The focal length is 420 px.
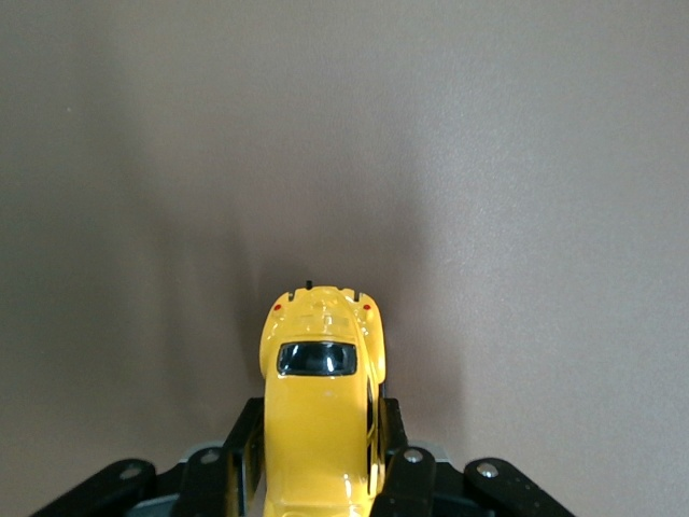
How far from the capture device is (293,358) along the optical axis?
135 mm

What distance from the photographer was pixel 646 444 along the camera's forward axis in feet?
0.52

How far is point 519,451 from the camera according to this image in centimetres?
16.3

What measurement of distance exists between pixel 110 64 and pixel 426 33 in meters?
0.12

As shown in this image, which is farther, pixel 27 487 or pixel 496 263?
pixel 27 487

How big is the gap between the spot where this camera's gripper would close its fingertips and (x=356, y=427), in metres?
0.04

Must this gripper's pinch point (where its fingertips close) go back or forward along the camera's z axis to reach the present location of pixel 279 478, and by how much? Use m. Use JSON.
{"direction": "back", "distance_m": 0.034}

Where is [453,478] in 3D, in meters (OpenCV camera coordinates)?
(0.029, 0.058, 0.112)

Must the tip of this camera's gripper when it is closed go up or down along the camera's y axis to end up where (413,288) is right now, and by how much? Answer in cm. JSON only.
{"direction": "up", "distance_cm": 5.3}

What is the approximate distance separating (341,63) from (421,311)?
98 millimetres

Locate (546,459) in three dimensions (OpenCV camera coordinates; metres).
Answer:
(0.078, 0.077, 0.162)

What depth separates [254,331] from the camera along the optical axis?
167 millimetres

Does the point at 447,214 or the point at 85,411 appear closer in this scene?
the point at 447,214

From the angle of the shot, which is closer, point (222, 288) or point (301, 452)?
point (301, 452)

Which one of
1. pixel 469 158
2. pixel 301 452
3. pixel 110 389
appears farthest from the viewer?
pixel 110 389

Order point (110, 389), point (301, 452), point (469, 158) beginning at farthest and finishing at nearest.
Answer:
point (110, 389) → point (469, 158) → point (301, 452)

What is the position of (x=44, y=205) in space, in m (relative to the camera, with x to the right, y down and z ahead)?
(-0.125, -0.024, 0.171)

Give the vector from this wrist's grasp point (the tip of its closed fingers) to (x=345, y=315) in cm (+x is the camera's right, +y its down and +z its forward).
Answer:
(0.9, -4.5, -2.2)

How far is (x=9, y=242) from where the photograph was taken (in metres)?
0.17

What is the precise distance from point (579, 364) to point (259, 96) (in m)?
0.16

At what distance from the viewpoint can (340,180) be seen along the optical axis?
158 millimetres

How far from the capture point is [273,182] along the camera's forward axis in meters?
0.16

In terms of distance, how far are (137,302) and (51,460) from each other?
0.08m

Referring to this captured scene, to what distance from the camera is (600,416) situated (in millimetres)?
159

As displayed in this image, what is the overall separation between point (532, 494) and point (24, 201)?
20.8cm

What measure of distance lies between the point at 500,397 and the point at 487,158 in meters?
0.09

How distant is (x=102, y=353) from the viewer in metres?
0.17
